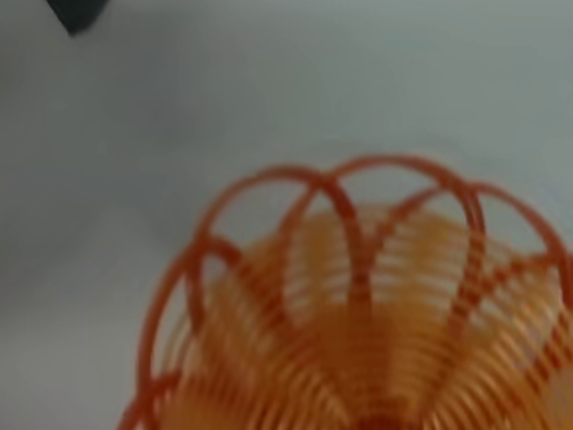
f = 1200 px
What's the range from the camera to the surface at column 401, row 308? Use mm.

286 mm

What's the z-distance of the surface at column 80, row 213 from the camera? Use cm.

31.2 cm

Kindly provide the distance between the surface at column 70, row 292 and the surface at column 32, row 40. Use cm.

7.9 cm

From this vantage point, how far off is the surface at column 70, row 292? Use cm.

30.0 cm

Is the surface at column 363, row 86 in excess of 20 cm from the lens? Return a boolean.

true

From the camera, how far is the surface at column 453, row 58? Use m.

0.350 m

